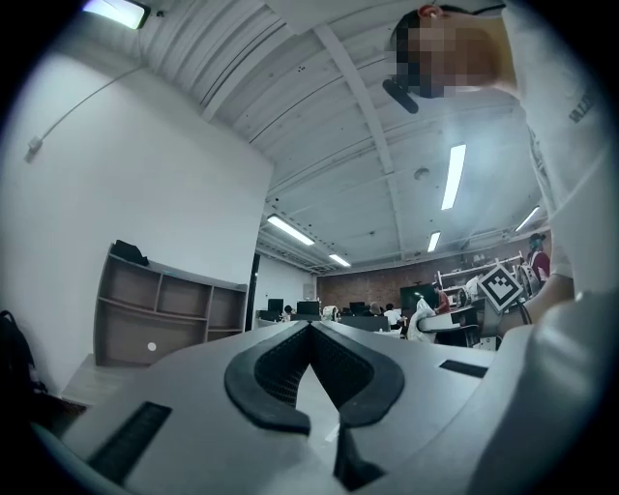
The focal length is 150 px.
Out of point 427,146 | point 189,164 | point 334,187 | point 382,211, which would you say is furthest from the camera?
point 382,211

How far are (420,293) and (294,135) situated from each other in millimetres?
5110

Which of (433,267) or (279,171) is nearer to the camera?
(279,171)

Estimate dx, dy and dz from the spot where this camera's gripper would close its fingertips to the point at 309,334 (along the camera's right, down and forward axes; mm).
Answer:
(-7, 11, -10)

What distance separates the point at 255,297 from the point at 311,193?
3.295 metres

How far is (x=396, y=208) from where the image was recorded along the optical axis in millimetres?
2231

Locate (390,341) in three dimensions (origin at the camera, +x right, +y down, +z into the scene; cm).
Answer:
(4.4, 5.1, 6.5)

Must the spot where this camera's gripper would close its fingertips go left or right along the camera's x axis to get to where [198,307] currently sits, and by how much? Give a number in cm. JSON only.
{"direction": "left", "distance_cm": 74.6}

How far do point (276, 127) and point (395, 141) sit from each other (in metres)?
1.389

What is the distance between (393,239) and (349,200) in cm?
207.8

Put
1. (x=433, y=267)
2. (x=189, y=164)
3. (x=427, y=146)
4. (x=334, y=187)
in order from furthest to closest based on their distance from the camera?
(x=433, y=267) → (x=334, y=187) → (x=427, y=146) → (x=189, y=164)

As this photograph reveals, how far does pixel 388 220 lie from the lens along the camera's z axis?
2892 mm

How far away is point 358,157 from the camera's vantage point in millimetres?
1616

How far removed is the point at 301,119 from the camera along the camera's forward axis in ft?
4.092

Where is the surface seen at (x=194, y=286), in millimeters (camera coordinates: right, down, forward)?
(-763, 260, 818)

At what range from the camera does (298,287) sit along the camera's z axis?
5.468m

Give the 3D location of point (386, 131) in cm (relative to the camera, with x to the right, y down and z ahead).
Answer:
(87.0, -131.5, 126.0)

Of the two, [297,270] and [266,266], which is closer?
[266,266]

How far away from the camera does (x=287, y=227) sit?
247.4cm

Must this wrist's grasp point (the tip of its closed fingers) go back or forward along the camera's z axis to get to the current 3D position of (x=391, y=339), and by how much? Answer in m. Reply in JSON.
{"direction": "back", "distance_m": 0.044}

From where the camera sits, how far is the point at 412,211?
8.289 feet

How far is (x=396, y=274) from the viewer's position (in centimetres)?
459.2

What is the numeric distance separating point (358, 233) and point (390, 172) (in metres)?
2.001

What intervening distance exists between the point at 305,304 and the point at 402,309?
127.67 inches

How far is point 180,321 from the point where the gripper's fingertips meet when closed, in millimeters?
1062

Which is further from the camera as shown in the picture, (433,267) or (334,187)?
(433,267)

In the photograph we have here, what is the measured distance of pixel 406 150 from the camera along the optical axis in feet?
4.686
